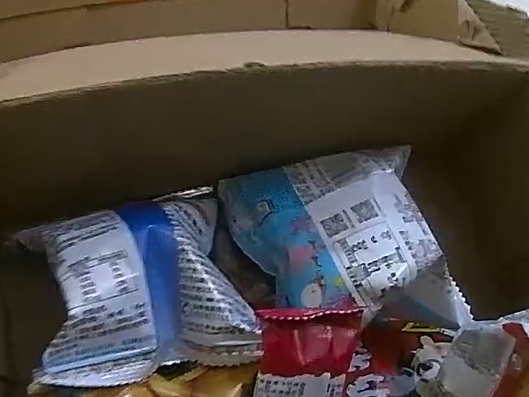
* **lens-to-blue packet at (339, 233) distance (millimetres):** 217
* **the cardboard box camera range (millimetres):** 179
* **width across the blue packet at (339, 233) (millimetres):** 79
